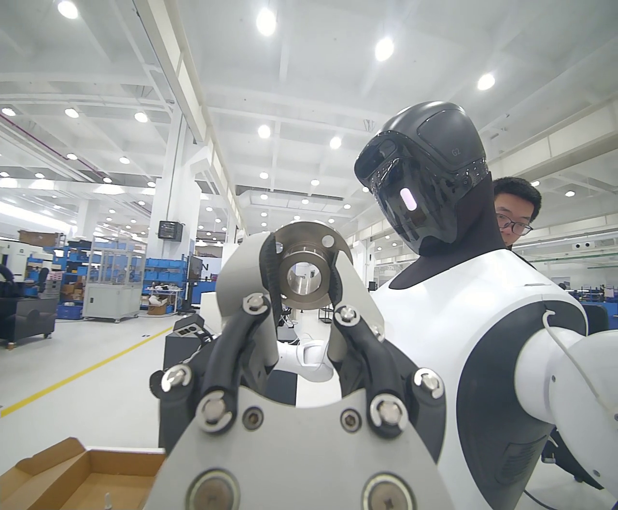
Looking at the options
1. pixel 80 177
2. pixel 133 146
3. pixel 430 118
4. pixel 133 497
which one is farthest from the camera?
pixel 80 177

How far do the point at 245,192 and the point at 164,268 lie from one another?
356.4cm

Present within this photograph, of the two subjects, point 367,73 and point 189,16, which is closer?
point 189,16

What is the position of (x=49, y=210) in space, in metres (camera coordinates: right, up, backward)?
(-7.604, 1.436, -6.441)

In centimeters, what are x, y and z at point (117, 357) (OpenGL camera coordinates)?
(-264.0, -142.3, -317.0)

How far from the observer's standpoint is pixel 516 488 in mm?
230

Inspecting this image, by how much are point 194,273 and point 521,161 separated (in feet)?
30.039

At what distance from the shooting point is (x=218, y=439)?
0.182 feet

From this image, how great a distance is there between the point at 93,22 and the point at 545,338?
5.319 meters

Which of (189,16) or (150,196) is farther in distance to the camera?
(150,196)

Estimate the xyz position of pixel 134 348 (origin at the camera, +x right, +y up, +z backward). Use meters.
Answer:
(-2.730, -1.475, -3.657)

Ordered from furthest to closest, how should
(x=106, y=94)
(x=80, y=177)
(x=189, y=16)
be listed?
(x=80, y=177) > (x=106, y=94) > (x=189, y=16)

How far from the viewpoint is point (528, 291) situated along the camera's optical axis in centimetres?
23.8

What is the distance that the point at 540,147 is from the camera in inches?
174.87

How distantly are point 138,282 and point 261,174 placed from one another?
177.48 inches

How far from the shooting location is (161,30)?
8.984ft

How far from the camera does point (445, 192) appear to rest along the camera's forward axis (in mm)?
324

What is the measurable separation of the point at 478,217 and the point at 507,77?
5318 millimetres

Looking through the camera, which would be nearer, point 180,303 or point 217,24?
point 217,24

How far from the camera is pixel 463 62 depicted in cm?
333.3

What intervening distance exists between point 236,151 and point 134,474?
6335 millimetres

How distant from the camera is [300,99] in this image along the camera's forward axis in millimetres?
4006

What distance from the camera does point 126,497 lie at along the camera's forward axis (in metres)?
0.491
